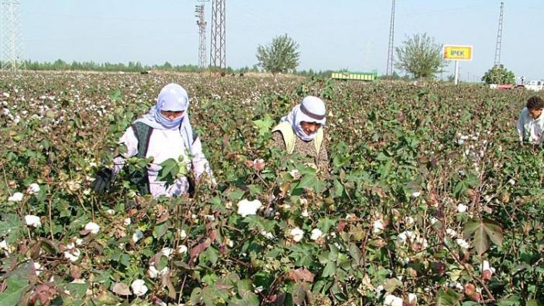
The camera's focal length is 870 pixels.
Query: What's the white headscarf located at (171, 104)'s width?
Options: 0.1 m | 0.4 m | 0.2 m
Result: 0.4 m
